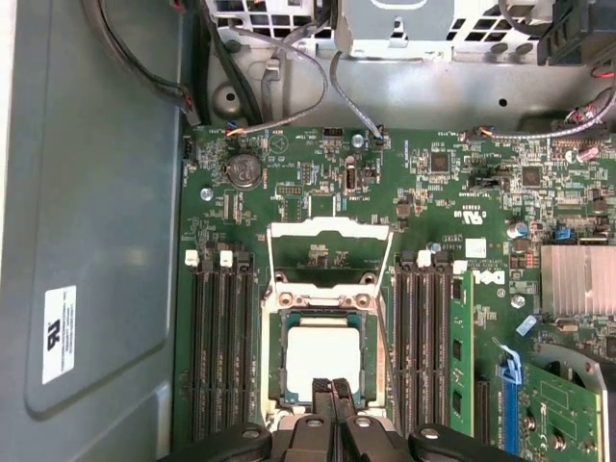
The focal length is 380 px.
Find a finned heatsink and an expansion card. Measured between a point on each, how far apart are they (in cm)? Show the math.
Finned heatsink: at (577, 279), depth ≈ 22.3 cm
Expansion card: at (539, 404), depth ≈ 20.1 cm
Offset in the image plane ≈ 7.4 cm
Depth offset = 22.3 - 20.1 = 2.2 cm
Distance = sqrt(offset in the image plane^2 + depth offset^2) = sqrt(7.4^2 + 2.2^2) = 7.7 cm
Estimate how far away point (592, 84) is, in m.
0.257
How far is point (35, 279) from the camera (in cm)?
11.6
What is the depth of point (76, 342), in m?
0.138
